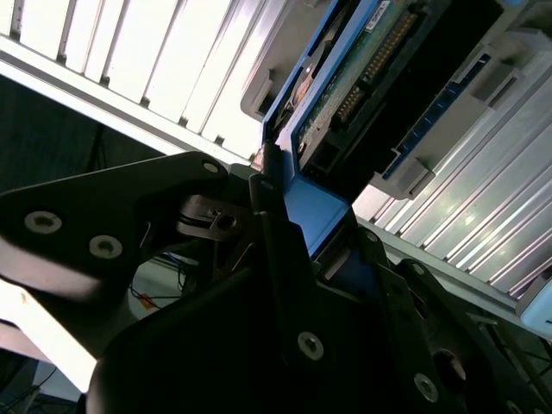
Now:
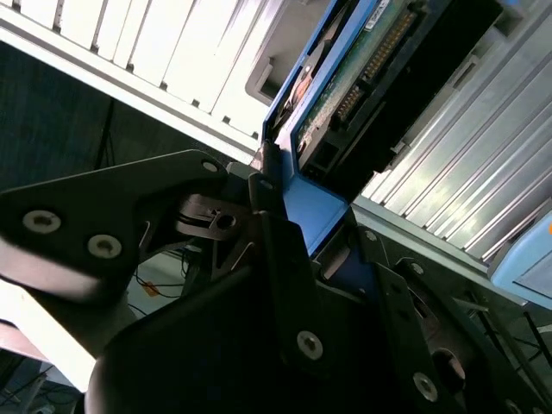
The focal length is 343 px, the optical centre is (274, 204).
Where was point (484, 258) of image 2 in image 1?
[511, 291]
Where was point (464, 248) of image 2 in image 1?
[489, 282]
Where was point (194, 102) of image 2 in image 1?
[181, 120]
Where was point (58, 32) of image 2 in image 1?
[17, 40]
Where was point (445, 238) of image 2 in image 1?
[468, 271]
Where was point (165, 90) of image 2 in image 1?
[146, 107]
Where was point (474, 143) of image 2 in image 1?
[507, 167]
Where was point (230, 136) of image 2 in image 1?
[224, 160]
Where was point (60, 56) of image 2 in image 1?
[21, 67]
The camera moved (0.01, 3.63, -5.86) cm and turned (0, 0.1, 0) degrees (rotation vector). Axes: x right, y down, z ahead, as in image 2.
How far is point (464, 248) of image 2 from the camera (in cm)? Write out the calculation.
Match in image 1: (489, 282)
Lens distortion: small
Corrected for the turn = (489, 282) rotated by (0, -0.1, 0) degrees = (488, 282)
Shift in y = 282 - 248 = 34 px
Pixels from centre = 282 - 204 = 78 px
Depth = (focal length × move down - pixels from centre × move ahead) / shift = (343 × 3.63 - 78 × (-5.86)) / 34 = (1245.09 - (-457.08)) / 34 = 1702.17 / 34 = 50.1 cm
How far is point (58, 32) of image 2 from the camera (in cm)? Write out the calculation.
Match in image 1: (17, 40)
Lens distortion: small
Corrected for the turn = (17, 40) rotated by (0, -0.1, 0) degrees = (16, 40)
Shift in x = 16 - 58 = -42 px
Pixels from centre = 16 - 274 = -258 px
Depth = (focal length × move right - pixels from centre × move ahead) / shift = (343 × 0.01 - (-258) × (-5.86)) / (-42) = (3.43 - 1511.88) / (-42) = -1508.45 / (-42) = 35.9 cm
